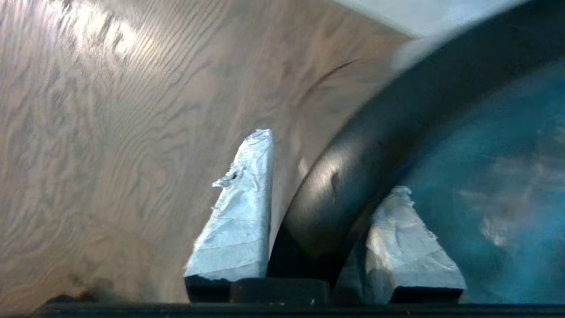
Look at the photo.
The point at (32, 99) has a depth from the camera of 45.0 cm.
From where the picture was taken, the point at (137, 270) is about 49.6 cm away.
In camera coordinates, the point at (408, 28) has a depth of 38.3 cm.
Seen from the camera, the point at (219, 115) lies at a depth of 42.9 cm.
By my estimate, the point at (38, 22) is 42.5 cm from the camera.
